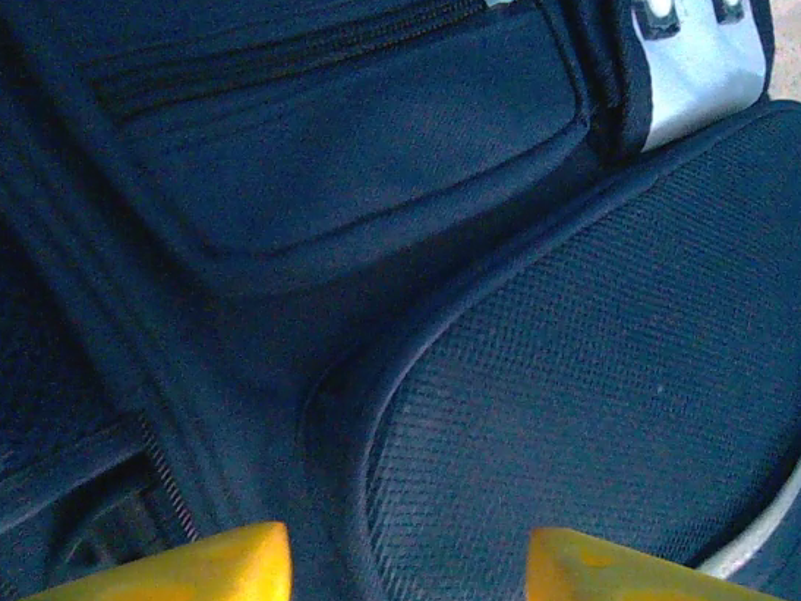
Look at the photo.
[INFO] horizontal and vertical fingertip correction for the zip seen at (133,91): Left: 2.0 inches; up: 2.7 inches
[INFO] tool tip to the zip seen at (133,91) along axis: 1.8 inches
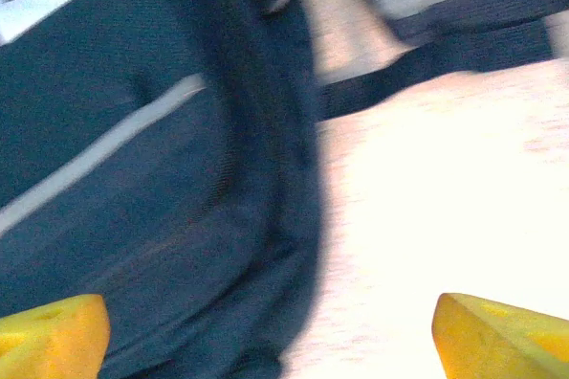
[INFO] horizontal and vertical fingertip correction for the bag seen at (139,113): Left: 2.5 inches; up: 0.7 inches
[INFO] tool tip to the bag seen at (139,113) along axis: 4.4 inches
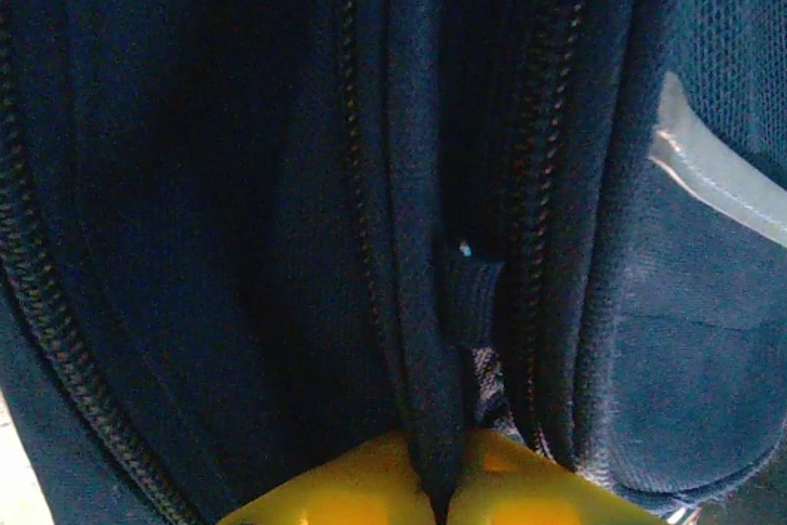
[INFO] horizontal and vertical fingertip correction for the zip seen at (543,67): Right: 0.4 inches; up: 2.5 inches
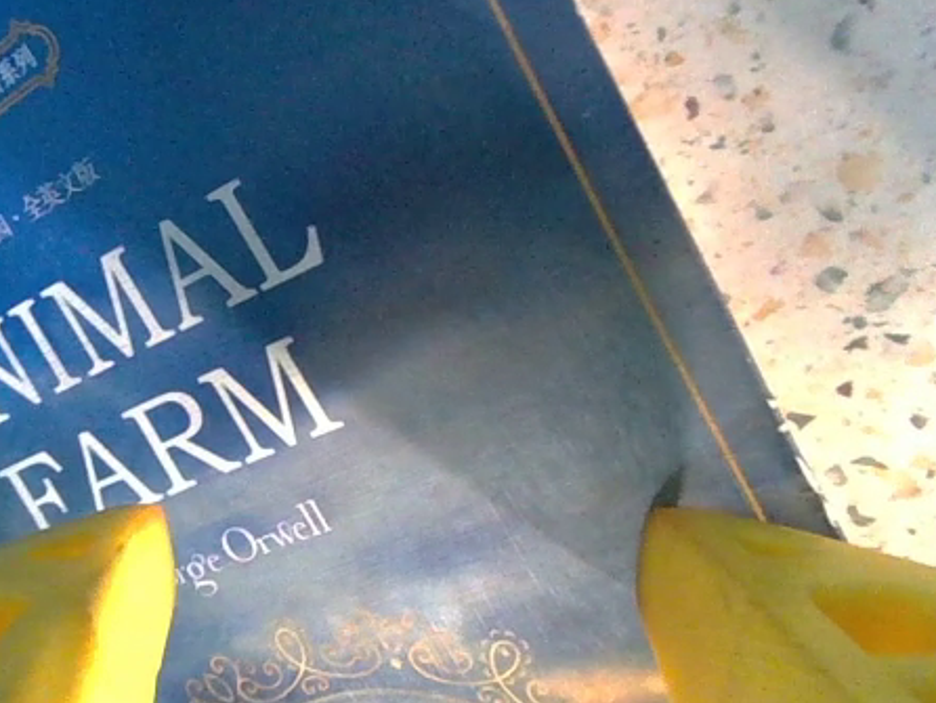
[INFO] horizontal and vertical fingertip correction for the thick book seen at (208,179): Left: 1.0 inches; up: 1.4 inches
